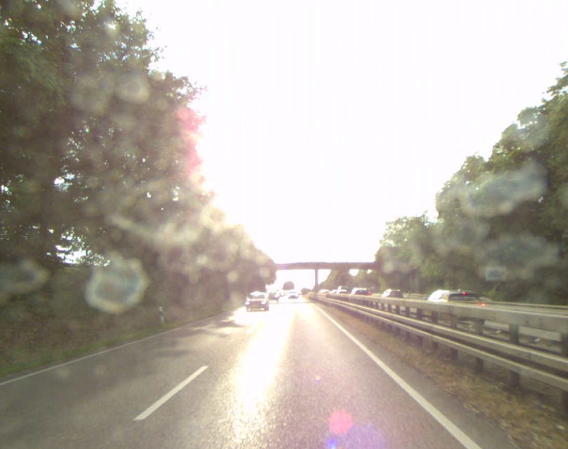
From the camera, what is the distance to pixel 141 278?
3228 cm

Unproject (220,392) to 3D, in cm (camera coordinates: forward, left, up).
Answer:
(760, 106, -282)

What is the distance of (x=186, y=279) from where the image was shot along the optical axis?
4728cm

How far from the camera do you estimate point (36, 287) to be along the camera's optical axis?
1902cm

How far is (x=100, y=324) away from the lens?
897 inches

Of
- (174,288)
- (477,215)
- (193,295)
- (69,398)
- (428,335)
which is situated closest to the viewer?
(69,398)

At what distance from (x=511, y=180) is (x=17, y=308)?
2635 cm

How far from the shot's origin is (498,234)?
36.0 m

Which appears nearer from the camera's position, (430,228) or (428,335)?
(428,335)

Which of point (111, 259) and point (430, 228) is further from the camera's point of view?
point (430, 228)

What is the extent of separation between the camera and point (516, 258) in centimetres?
3504

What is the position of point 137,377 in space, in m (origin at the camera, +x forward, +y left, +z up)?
(9.31, 2.97, -3.13)

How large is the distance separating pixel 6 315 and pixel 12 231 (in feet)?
10.3

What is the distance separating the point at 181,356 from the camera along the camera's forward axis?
12142 millimetres

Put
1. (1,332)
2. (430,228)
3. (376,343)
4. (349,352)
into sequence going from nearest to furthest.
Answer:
(349,352)
(376,343)
(1,332)
(430,228)

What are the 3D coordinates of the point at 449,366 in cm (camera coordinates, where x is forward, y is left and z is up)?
(897, -330, -282)

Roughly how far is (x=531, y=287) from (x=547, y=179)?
809 cm

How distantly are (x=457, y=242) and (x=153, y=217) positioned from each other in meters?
28.3

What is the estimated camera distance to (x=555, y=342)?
4935mm

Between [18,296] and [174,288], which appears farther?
[174,288]

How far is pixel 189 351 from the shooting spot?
13.2m

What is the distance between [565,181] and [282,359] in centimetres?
2175

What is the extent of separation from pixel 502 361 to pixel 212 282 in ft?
180
